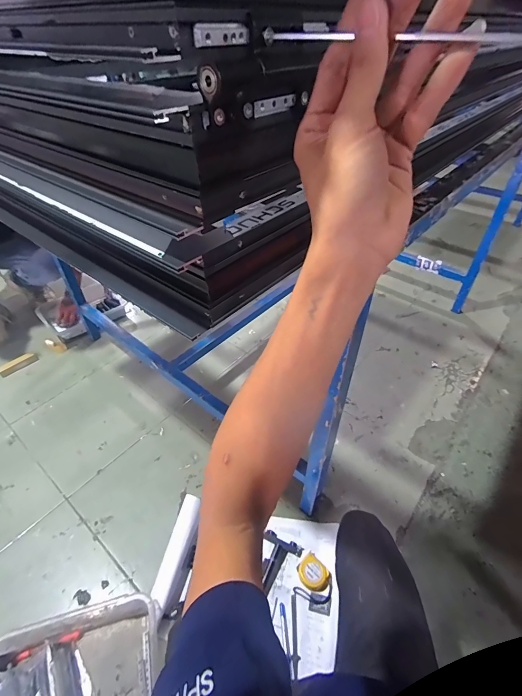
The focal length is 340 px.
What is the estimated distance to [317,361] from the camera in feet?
0.77

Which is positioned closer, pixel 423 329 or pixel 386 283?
pixel 423 329

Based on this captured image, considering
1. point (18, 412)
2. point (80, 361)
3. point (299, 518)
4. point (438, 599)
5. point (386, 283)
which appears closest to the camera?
point (438, 599)

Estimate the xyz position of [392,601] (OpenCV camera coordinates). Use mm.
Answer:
(221, 426, 579)

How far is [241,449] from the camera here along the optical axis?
26.2 cm

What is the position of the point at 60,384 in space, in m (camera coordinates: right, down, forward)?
(-0.754, 0.139, 1.297)

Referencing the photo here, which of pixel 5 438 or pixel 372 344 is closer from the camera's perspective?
pixel 5 438

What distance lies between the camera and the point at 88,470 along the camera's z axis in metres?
1.06

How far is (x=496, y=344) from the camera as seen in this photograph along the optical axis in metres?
1.41

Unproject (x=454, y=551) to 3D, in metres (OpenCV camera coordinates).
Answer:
(0.484, 0.508, 0.859)

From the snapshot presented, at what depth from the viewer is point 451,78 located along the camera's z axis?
18.6 centimetres

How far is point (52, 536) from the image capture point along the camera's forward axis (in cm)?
90.0

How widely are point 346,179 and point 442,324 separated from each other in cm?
154.0

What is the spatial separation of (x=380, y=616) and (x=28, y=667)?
26.45 inches

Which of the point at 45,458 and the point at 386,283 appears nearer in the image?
the point at 45,458

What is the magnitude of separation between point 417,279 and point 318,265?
5.989 feet

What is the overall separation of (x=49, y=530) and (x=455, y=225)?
2.68 m

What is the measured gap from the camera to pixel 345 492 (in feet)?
3.22

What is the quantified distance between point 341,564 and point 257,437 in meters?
0.61

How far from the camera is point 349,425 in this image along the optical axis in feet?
3.80

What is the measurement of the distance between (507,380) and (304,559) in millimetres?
1011

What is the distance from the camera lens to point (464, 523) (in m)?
0.91

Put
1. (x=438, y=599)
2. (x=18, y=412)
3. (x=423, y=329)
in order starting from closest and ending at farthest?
(x=438, y=599) < (x=18, y=412) < (x=423, y=329)
